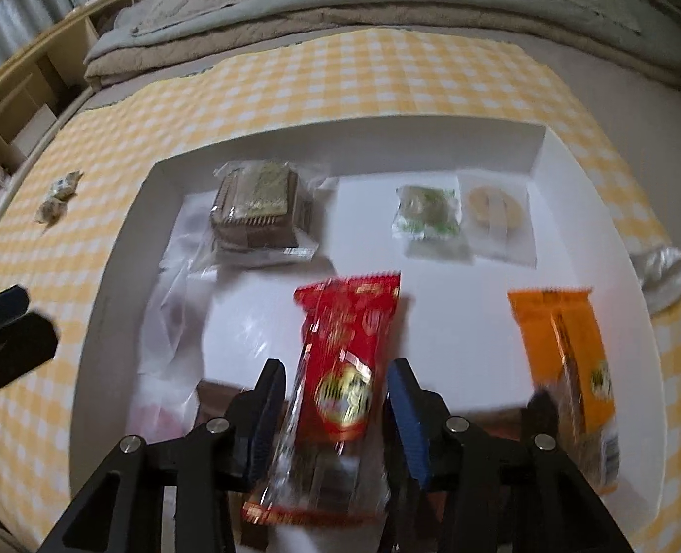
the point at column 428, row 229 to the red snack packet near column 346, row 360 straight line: 9.2 cm
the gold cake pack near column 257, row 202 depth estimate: 17.3 cm
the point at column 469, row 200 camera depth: 19.0 cm
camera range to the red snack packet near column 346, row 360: 13.0 cm
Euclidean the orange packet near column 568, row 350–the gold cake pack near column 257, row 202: 18.8 cm
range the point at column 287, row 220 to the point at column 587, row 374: 18.3 cm
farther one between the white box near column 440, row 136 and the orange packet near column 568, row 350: The white box
